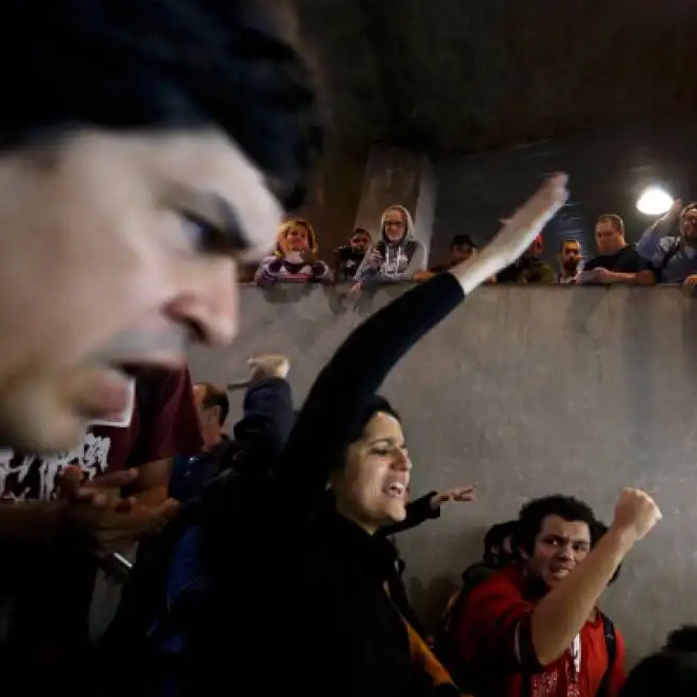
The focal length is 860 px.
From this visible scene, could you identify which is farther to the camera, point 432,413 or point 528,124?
point 528,124

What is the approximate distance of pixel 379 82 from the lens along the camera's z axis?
4790 millimetres

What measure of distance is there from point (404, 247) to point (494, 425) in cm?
90

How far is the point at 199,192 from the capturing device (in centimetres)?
42

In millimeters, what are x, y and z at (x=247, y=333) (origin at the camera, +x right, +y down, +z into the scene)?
(-340, -52, 2903)

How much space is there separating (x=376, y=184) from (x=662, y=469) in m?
3.13

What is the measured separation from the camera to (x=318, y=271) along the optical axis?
3066mm

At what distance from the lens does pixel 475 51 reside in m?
4.43

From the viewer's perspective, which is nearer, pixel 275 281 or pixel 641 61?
pixel 275 281

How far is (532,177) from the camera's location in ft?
16.6

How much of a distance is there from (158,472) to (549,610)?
0.67m

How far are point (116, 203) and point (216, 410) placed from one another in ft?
6.06

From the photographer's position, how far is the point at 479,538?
2442mm

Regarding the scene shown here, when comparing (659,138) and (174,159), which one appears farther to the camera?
(659,138)

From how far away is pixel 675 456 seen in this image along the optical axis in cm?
248

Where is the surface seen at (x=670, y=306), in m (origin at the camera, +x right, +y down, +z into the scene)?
(1.02, -0.13, 2.70)

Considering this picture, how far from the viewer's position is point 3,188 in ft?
1.24

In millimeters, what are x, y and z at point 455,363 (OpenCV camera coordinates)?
(341, 49, 2732)

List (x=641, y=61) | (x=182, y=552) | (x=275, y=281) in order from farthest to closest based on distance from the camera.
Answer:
1. (x=641, y=61)
2. (x=275, y=281)
3. (x=182, y=552)

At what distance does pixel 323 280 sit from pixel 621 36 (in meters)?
2.34

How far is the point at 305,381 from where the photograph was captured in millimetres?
2742

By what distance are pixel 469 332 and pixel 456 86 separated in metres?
2.43

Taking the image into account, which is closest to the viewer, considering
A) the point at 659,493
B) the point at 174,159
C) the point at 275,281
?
the point at 174,159
